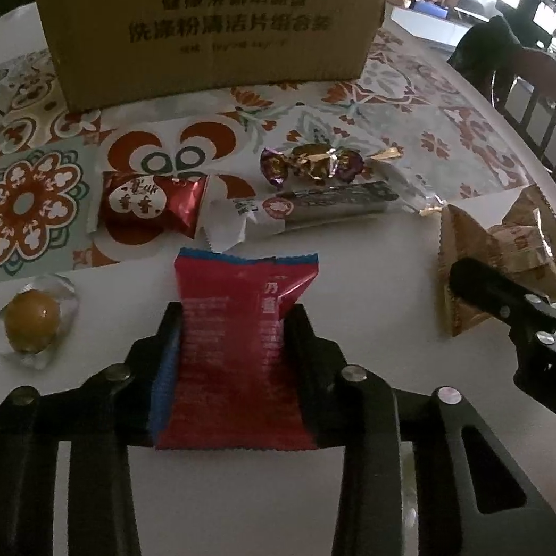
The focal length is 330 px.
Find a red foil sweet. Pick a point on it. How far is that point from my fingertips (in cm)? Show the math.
Where the fingertips would meet: pixel (234, 315), depth: about 13.1 cm
Red foil sweet: pixel (166, 202), depth: about 13.7 cm
Ahead = object depth - fingertip depth = 13.7 - 13.1 = 0.6 cm
Right of the fingertips: about -2.9 cm
Down from the fingertips: about -4.6 cm
Distance = sqrt(ahead^2 + right^2 + down^2) = sqrt(0.6^2 + (-2.9)^2 + (-4.6)^2) = 5.5 cm
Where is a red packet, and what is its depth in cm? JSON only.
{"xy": [234, 392], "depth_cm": 9.4}
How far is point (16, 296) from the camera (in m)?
0.11
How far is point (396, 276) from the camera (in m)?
0.14
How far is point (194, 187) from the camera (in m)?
0.14
